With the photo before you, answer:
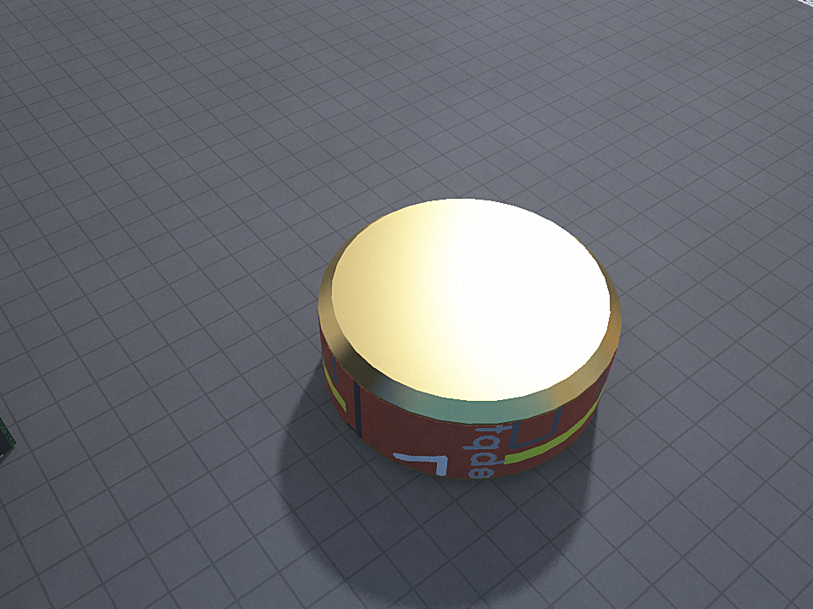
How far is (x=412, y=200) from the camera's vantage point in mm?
299

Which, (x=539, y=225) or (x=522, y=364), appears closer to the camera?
(x=522, y=364)

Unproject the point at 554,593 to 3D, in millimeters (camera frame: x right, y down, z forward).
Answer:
(37, 72, 198)

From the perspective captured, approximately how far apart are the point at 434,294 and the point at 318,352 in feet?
0.164

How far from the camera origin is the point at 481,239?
0.766 ft

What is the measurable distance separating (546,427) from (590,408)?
21 mm

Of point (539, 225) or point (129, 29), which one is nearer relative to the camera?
point (539, 225)

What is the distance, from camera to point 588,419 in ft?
0.728

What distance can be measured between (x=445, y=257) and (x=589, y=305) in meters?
0.043

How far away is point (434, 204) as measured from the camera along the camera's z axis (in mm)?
244

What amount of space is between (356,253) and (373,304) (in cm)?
2.1

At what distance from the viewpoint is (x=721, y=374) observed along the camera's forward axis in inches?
9.66

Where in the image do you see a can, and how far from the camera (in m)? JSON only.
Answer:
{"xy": [467, 337], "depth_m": 0.208}

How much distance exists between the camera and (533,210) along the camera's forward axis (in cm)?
29.7

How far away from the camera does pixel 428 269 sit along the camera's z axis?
0.737 ft

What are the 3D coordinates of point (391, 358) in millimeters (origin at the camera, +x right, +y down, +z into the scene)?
(-4, 14, 203)

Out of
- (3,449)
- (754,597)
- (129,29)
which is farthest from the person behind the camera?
(129,29)

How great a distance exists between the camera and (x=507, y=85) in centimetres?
35.4
